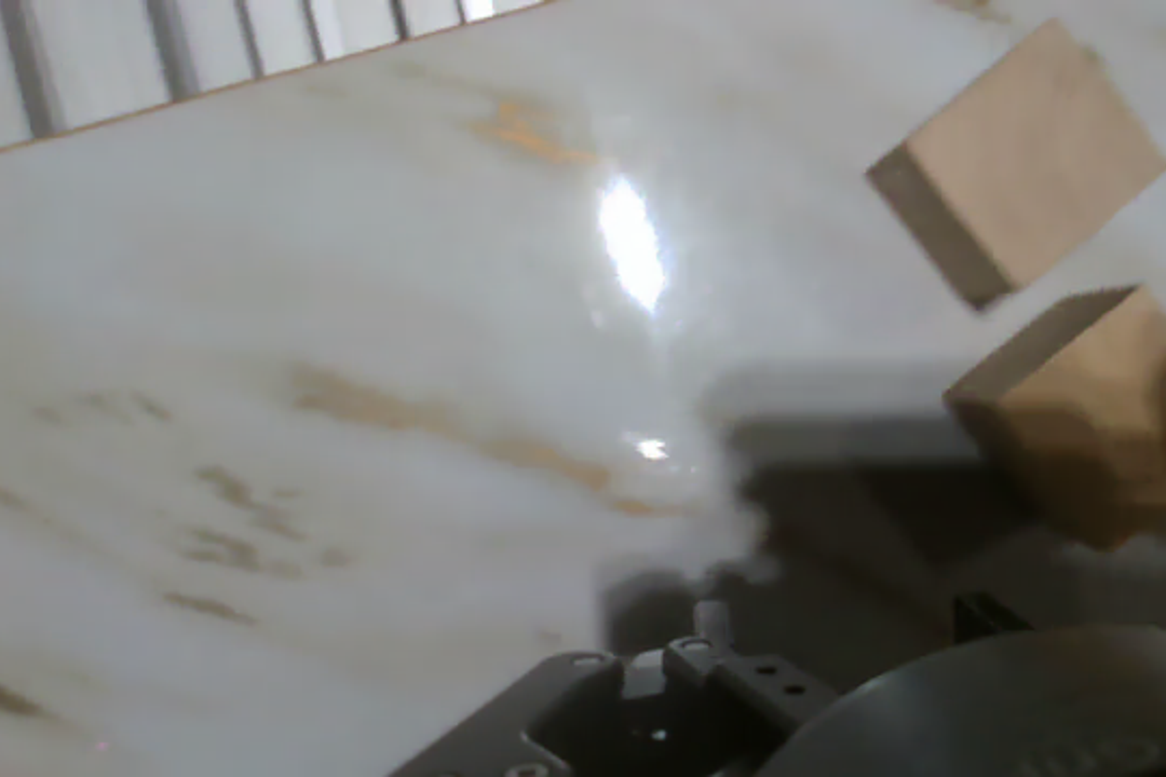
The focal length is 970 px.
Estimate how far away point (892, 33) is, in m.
0.295
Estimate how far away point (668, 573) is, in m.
0.304
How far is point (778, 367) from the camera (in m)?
0.300
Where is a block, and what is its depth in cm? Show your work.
Position in the image: (1018, 171)
Edges: (924, 249), (1115, 90)
Apparent size = √((1115 − 924)² + (249 − 90)²) = 249 px
Physical size ≈ 6.4 cm
Depth = focal length × physical size ÷ apparent size = 970 × 6.4 ÷ 249 = 24.9 cm
